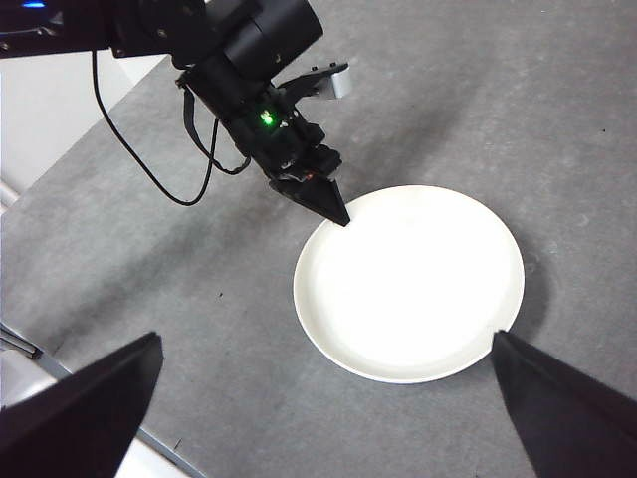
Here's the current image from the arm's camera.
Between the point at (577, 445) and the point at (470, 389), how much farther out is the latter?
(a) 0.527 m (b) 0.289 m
(b) 0.289 m

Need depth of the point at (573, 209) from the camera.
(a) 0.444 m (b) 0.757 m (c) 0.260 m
(a) 0.444 m

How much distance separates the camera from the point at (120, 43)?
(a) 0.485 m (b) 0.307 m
(b) 0.307 m

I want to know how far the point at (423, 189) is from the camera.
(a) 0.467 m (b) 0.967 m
(a) 0.467 m

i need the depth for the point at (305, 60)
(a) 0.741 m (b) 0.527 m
(a) 0.741 m

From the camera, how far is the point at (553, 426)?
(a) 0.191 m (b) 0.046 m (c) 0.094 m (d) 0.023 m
(c) 0.094 m

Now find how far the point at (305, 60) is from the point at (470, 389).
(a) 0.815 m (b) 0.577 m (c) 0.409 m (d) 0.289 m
(b) 0.577 m

